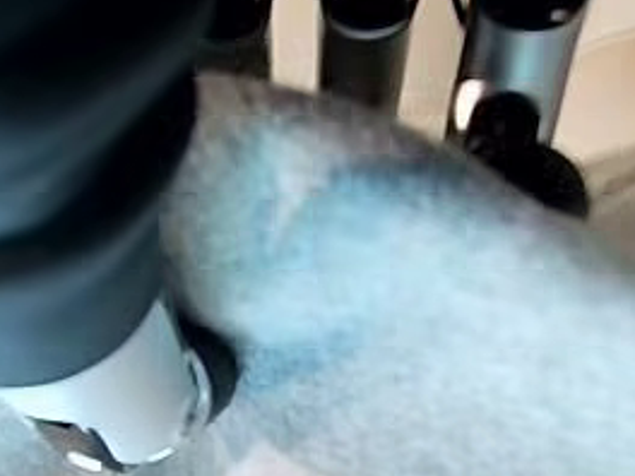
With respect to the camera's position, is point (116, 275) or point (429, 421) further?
point (429, 421)

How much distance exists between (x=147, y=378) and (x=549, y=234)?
0.055m

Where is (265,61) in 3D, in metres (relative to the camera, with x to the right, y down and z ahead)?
(-0.009, -0.029, 0.130)

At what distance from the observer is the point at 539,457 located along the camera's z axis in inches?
4.20

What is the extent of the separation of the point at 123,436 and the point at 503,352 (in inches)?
2.08

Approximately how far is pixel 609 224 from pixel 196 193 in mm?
73

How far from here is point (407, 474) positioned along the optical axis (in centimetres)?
11.1

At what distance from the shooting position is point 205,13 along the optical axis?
7.2 centimetres

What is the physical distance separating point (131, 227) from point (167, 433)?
43 millimetres

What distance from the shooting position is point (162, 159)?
7.5cm

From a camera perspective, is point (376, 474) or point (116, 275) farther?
point (376, 474)

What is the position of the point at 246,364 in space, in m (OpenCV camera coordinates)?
(-0.011, 0.020, 0.118)

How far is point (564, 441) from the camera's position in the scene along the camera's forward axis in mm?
106

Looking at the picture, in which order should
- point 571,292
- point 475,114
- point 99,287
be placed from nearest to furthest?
point 99,287 → point 571,292 → point 475,114

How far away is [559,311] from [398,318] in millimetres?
20

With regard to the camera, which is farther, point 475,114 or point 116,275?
point 475,114

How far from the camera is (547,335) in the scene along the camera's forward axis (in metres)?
0.105

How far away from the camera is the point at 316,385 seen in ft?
0.380

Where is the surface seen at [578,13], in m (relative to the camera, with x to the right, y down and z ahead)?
(0.037, -0.031, 0.122)

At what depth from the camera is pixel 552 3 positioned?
118mm

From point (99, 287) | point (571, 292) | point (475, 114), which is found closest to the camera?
point (99, 287)

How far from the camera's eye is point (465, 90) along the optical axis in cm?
13.2
